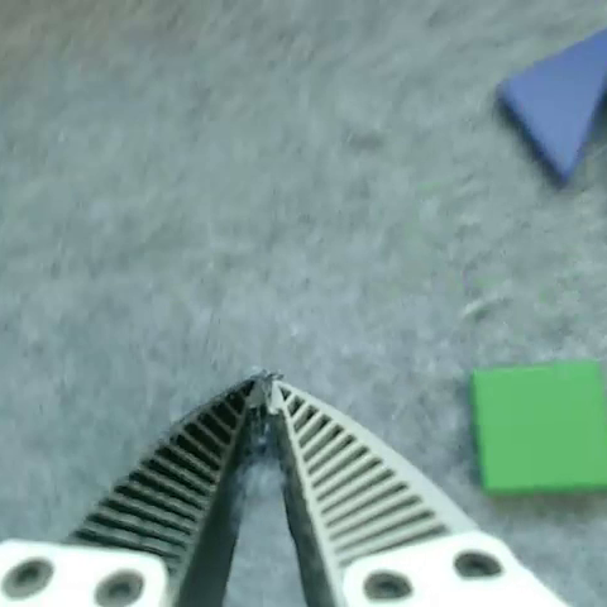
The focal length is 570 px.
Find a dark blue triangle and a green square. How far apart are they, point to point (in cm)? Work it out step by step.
Dark blue triangle: at (557, 95), depth ≈ 19.7 cm
Green square: at (541, 416), depth ≈ 16.2 cm
Difference in the image plane ≈ 10.6 cm
Depth difference = 19.7 - 16.2 = 3.5 cm
Total distance = √(difference in the image plane² + depth difference²) = √(10.6² + 3.5²) = 11.2 cm
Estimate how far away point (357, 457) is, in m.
0.098
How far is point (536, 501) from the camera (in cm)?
16.3
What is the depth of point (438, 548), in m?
0.075
